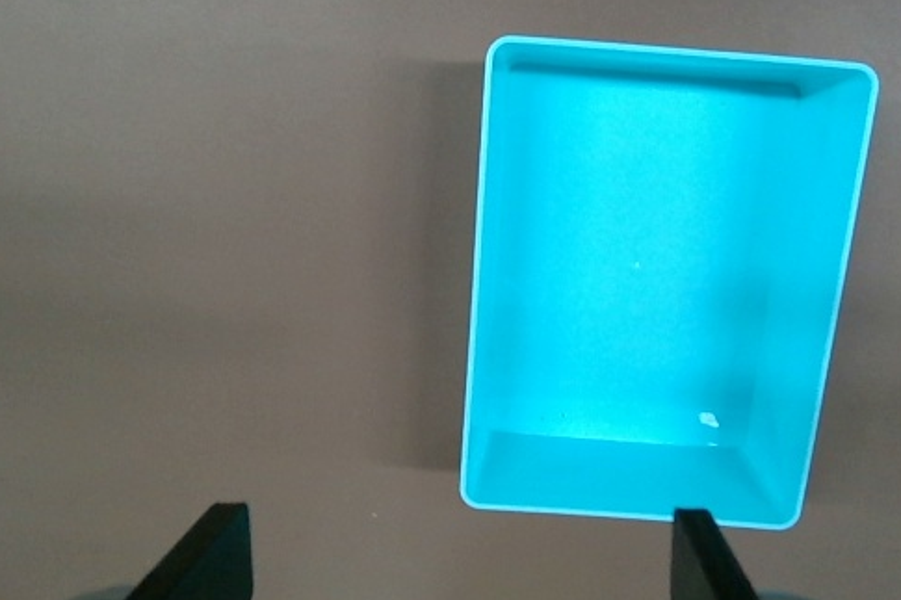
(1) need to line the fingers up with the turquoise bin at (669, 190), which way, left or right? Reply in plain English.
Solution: Easy: right.
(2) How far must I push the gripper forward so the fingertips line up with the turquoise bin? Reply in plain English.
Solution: Something like 40.0 cm.
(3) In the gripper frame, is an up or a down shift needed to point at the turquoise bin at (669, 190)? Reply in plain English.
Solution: Move up.
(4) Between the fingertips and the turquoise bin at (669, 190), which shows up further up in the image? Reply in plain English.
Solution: In the image, the turquoise bin at (669, 190) appears further up.
